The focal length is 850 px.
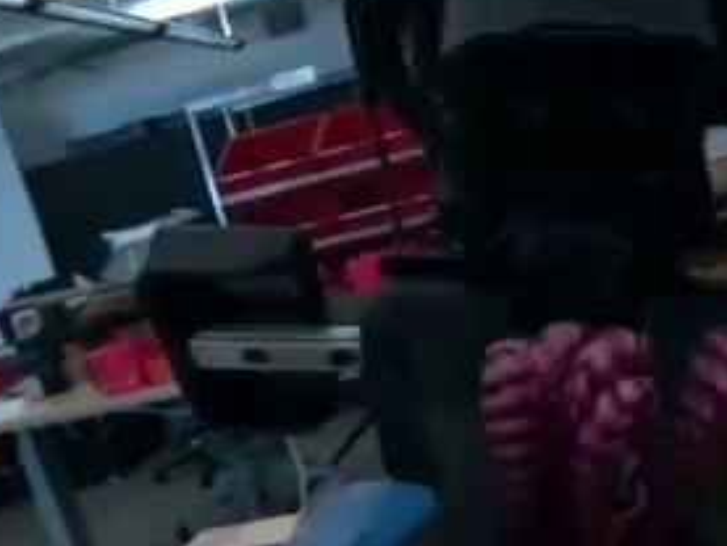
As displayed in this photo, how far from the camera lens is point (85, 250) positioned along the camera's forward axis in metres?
5.242

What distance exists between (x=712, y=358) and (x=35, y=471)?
10.450 ft

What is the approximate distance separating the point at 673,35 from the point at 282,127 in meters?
4.642

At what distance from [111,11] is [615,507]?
542.1 centimetres

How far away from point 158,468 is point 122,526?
2.524 ft

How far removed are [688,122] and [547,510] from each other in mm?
108

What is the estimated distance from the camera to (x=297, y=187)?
461.4cm

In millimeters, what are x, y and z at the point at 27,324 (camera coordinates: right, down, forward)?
(-1042, 172, 2897)

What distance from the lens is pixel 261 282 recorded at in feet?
0.634

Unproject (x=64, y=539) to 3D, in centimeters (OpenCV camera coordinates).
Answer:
(-101.3, 92.1, 305.0)

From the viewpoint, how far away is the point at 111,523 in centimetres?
392.9

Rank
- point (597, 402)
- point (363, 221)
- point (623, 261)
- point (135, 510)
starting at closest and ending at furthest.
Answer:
point (597, 402), point (623, 261), point (135, 510), point (363, 221)

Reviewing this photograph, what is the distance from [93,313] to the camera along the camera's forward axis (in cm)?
285.8

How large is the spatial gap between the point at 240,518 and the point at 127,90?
8.895ft

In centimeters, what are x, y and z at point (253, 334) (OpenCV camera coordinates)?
(-2.4, 1.4, 20.1)

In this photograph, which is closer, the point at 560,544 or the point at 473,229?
the point at 560,544

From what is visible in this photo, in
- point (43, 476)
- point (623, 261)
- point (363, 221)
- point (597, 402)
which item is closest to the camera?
point (597, 402)

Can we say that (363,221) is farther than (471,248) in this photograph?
Yes

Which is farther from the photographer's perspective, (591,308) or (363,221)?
(363,221)

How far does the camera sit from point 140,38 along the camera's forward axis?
5.168 meters

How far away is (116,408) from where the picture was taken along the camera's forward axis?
2.454 meters

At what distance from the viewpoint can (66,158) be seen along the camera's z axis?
5.229 meters

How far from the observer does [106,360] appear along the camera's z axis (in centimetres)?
253.3
